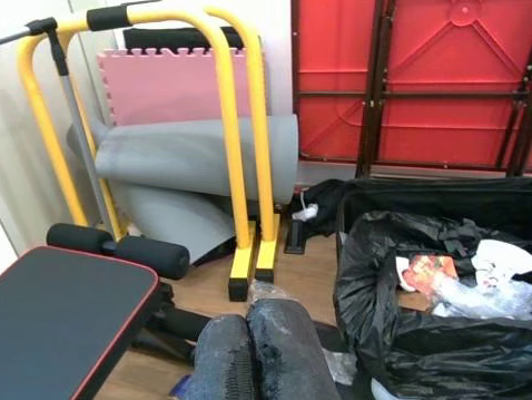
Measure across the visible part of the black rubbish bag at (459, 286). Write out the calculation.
Real size ≈ 40.0 cm
Edges: (448, 397), (467, 221)
Size in the image = √((467 − 448)² + (397 − 221)²) = 177 px
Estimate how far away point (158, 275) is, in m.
0.722
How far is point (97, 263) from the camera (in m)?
0.718
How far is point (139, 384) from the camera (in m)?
1.060
